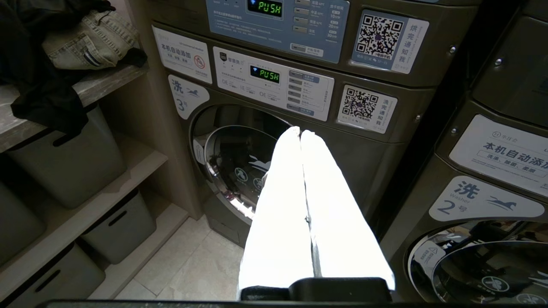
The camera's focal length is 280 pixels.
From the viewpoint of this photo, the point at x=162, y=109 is 36.7 in away.
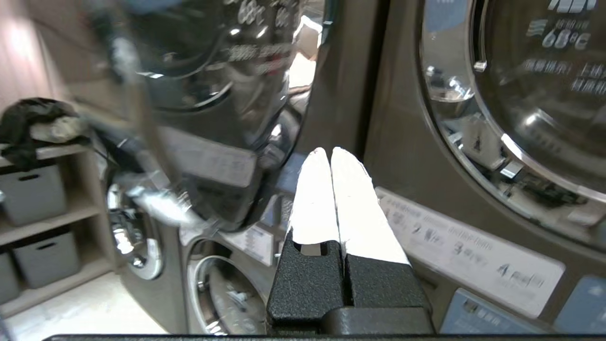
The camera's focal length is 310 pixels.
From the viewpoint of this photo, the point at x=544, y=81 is 13.5 in away.
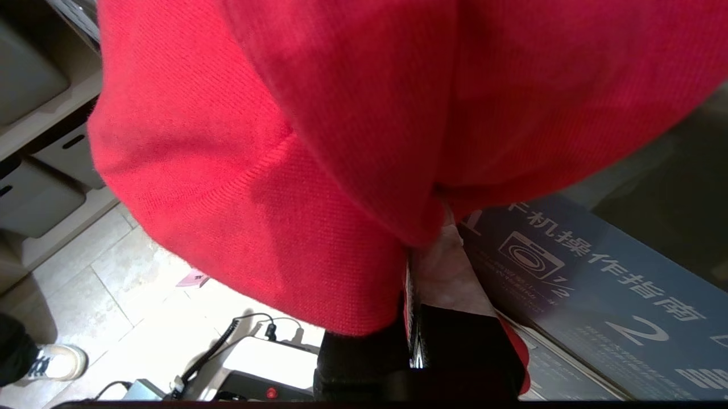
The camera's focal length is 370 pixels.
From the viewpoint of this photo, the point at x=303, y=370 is 46.2 in away.
